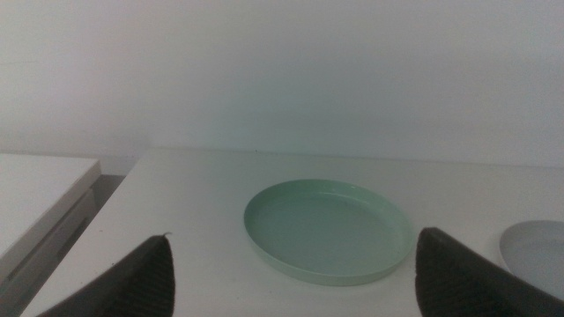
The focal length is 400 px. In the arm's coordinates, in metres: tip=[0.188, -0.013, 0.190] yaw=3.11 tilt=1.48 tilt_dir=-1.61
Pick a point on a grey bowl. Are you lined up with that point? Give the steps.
Grey bowl: pixel (533, 251)
Spot straight below the gripper: below the picture
Error right in the picture: about 0.295 m
Error up in the picture: about 0.260 m
Picture right, in the arm's axes = (cos(yaw), sin(yaw)) = (cos(3.11), sin(3.11)) = (-1.000, 0.032)
Picture up, in the arm's axes = (-sin(yaw), cos(yaw)) = (-0.032, -1.000)
Move = error right * picture right + error up * picture up = 0.295 * (-1.000, 0.032) + 0.260 * (-0.032, -1.000) = (-0.303, -0.251) m
New position = tip + move = (0.188, -0.013) + (-0.303, -0.251) = (-0.115, -0.264) m
Distance to move = sqrt((-0.303)^2 + (-0.251)^2) = 0.393 m
Lined up (within 0.02 m)? 0.393 >= 0.02, so no
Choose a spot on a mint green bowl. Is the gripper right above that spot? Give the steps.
Mint green bowl: pixel (328, 231)
Spot straight below the gripper: below the picture
Error right in the picture: about 0.069 m
Error up in the picture: about 0.286 m
Picture right, in the arm's axes = (cos(yaw), sin(yaw)) = (cos(3.11), sin(3.11)) = (-1.000, 0.032)
Picture up, in the arm's axes = (-sin(yaw), cos(yaw)) = (-0.032, -1.000)
Move = error right * picture right + error up * picture up = 0.069 * (-1.000, 0.032) + 0.286 * (-0.032, -1.000) = (-0.078, -0.284) m
New position = tip + move = (0.188, -0.013) + (-0.078, -0.284) = (0.110, -0.297) m
Distance to move = sqrt((-0.078)^2 + (-0.284)^2) = 0.295 m
Lined up (within 0.02 m)? 0.295 >= 0.02, so no
